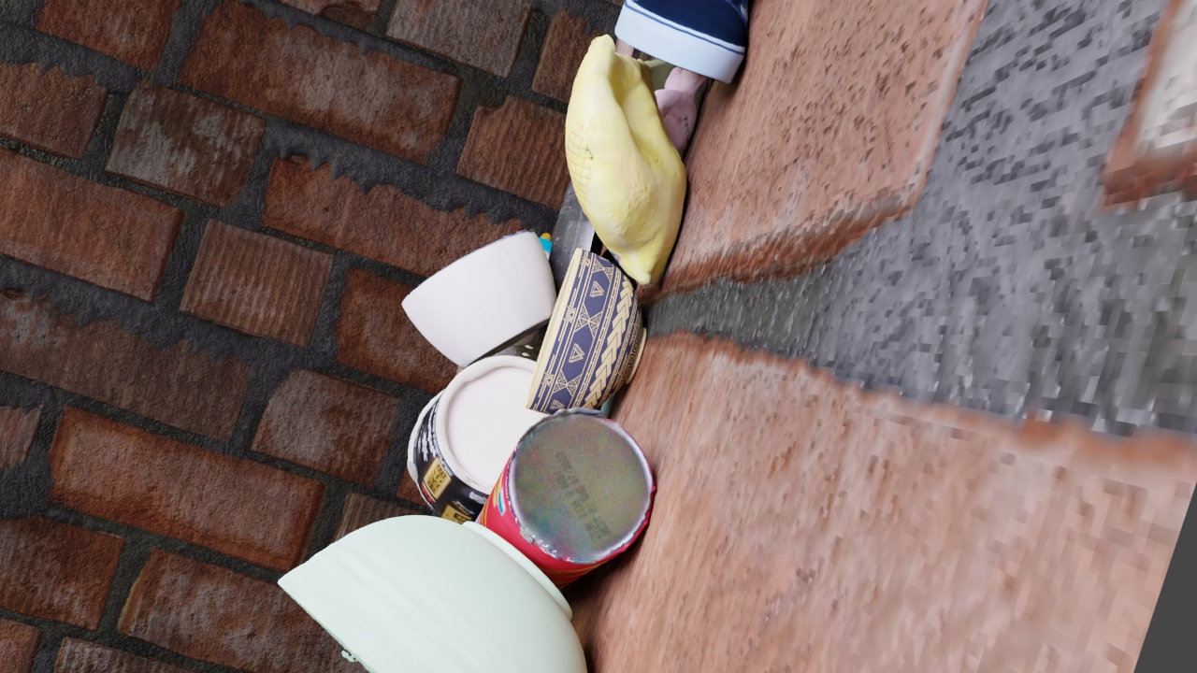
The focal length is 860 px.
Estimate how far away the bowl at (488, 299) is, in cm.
64.8
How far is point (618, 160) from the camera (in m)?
0.528
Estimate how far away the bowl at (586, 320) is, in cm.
57.5
